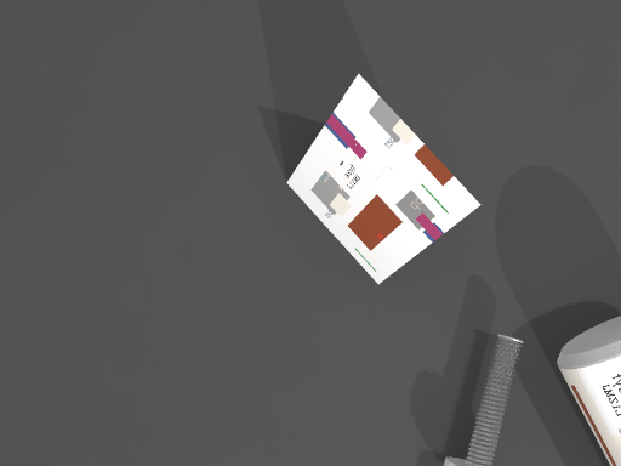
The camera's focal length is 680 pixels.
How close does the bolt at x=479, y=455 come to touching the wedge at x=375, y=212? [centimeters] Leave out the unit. 5
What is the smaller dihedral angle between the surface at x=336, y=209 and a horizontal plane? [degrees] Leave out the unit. 64
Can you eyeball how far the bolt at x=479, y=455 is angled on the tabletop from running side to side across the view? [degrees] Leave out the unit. 74
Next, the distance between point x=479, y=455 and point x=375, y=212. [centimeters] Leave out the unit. 12
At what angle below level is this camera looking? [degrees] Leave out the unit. 84
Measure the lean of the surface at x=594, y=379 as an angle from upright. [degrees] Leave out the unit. 37
